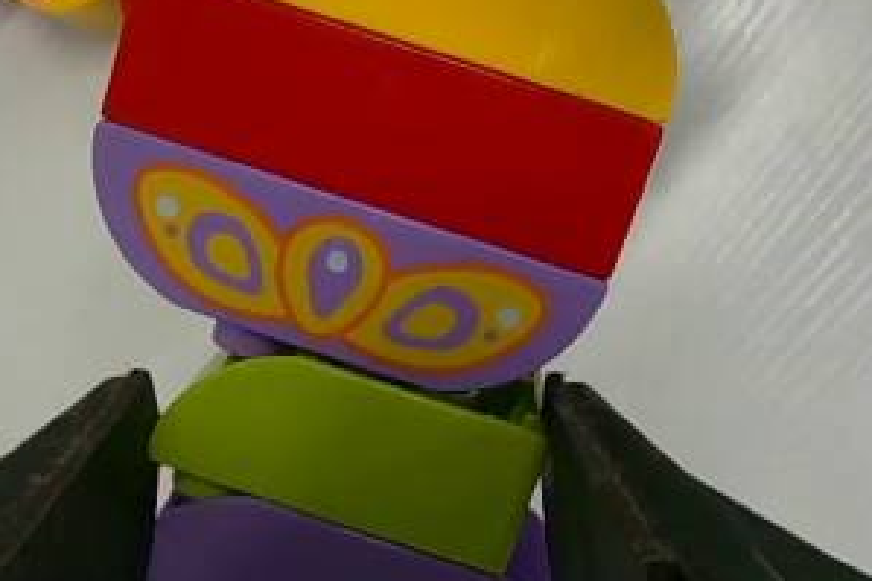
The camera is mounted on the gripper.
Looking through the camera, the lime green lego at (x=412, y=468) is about 14 centimetres away.
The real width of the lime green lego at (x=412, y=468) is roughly 2 centimetres.
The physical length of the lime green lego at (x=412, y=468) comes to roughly 4 centimetres.
